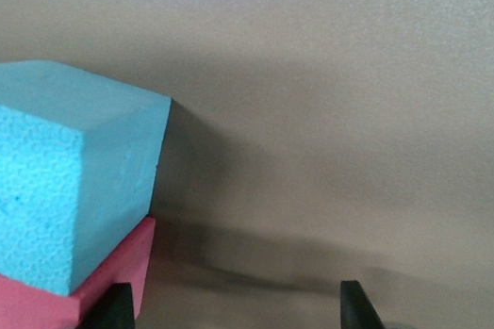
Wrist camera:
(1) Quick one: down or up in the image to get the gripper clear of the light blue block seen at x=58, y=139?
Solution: down
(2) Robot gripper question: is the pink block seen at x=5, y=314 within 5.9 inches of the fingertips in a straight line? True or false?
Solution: true
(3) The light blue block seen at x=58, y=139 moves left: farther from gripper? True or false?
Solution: true
